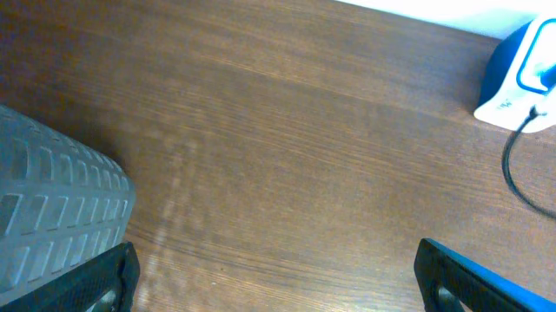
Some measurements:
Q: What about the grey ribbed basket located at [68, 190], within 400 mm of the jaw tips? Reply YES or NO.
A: YES.
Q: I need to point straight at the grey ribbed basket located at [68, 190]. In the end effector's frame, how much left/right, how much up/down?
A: 169 mm to the left, 51 mm down.
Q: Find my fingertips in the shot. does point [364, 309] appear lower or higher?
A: Lower.
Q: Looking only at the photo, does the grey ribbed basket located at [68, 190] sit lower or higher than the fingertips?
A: Higher.
